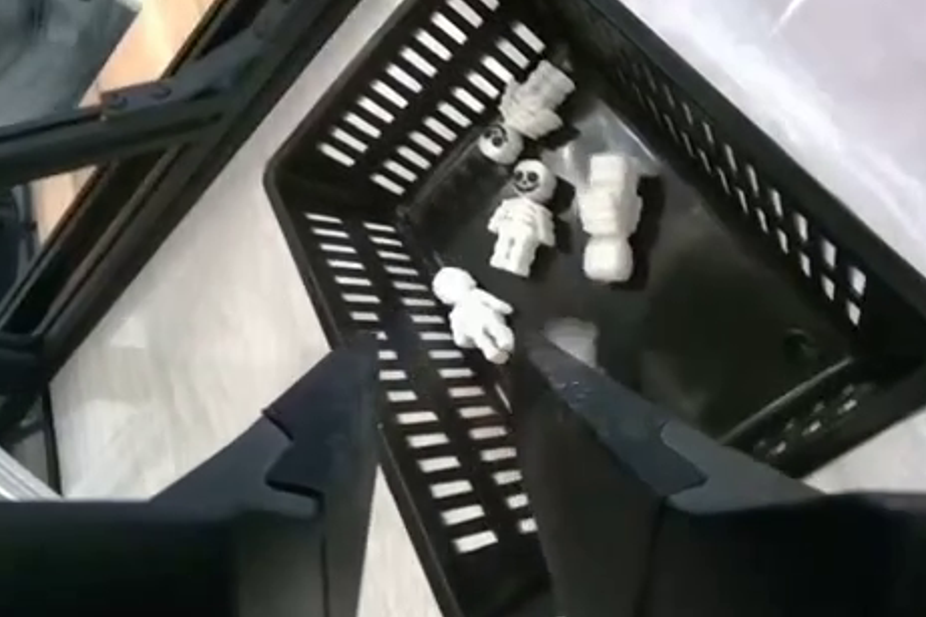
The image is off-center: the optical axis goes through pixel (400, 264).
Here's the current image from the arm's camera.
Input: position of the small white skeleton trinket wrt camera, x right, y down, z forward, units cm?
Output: (2.5, 1.6, 20.3)
